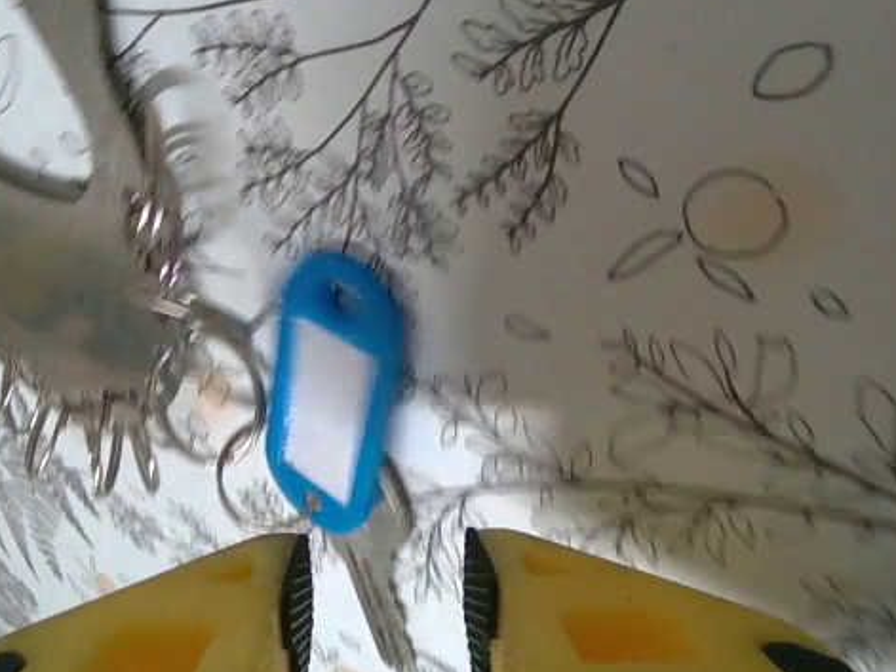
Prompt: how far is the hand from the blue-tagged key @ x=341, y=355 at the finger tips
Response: ~2.9 centimeters

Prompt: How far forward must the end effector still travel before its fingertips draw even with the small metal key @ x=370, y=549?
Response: ~2.7 centimeters

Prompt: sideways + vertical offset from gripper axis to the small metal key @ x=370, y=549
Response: 0.2 centimeters left, then 2.4 centimeters down

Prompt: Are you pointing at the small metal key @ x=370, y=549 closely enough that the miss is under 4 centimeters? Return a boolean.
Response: True

